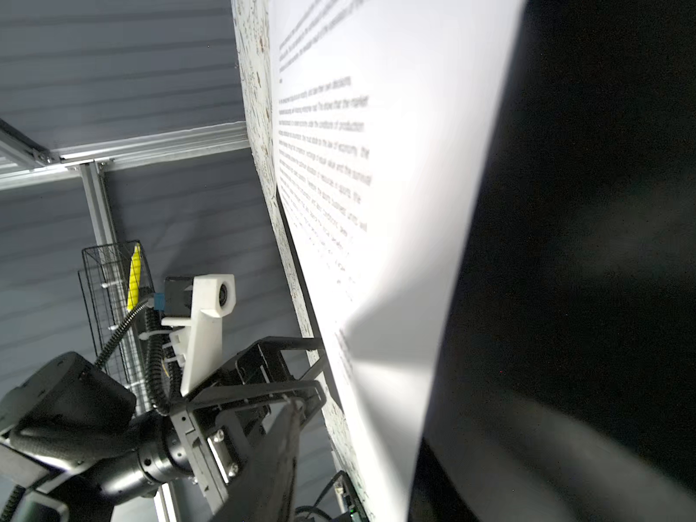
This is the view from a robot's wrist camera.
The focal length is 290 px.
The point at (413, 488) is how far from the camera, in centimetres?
roughly 8.0 centimetres
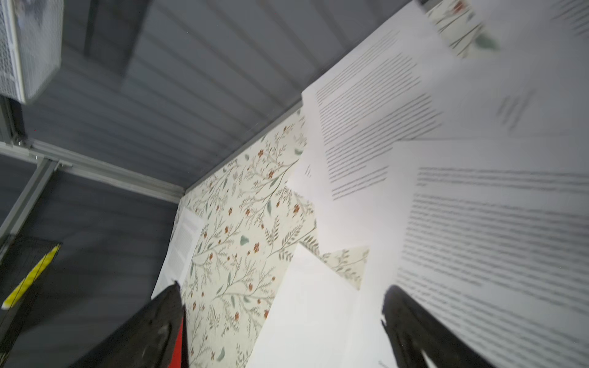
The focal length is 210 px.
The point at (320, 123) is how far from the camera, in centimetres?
roughly 35.3 centimetres
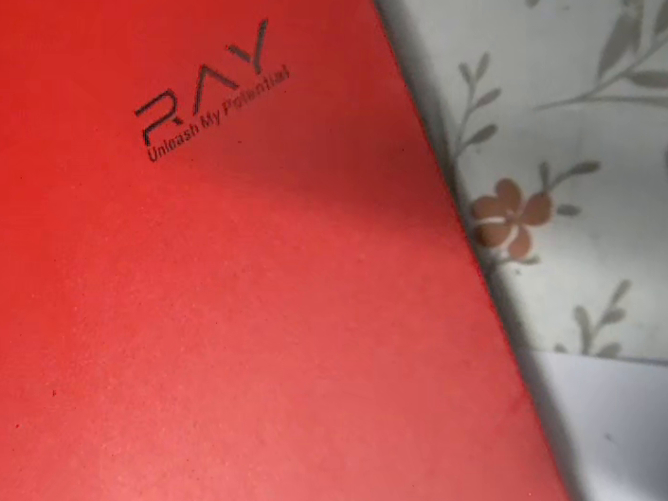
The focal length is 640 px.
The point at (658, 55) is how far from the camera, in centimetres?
roughly 10.9 centimetres
